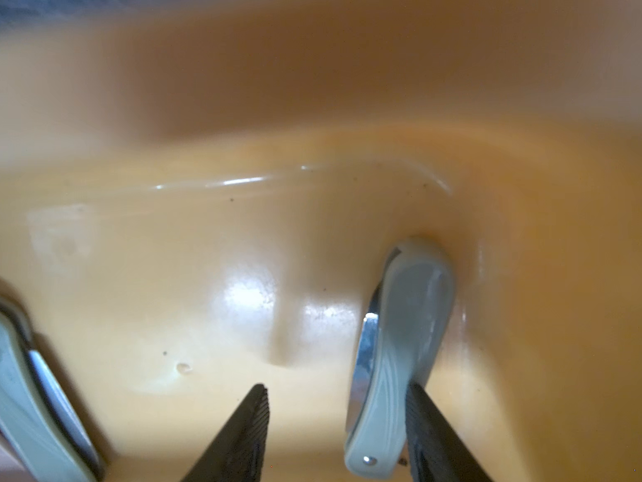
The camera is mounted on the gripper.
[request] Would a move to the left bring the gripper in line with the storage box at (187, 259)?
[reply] Yes
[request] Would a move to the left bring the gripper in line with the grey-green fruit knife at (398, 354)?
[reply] No
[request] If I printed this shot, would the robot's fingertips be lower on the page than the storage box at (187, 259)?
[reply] Yes
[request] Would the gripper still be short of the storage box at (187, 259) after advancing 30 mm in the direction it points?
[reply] No
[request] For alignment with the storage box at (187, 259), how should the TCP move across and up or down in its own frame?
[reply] 47 mm left and 43 mm up
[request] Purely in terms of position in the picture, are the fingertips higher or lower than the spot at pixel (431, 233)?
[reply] Lower
